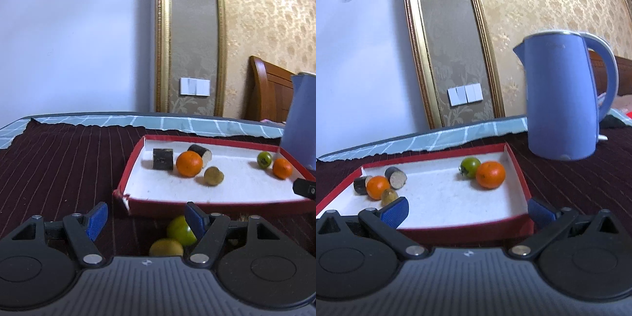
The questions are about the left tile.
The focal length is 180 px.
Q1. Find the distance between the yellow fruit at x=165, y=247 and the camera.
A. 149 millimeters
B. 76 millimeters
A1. A

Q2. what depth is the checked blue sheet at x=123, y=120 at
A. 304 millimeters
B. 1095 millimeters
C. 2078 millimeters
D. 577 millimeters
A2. D

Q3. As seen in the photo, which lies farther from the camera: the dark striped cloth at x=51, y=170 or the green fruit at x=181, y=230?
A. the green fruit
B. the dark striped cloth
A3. B

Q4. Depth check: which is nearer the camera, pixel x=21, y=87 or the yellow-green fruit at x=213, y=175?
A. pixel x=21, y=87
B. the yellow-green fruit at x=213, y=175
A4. B

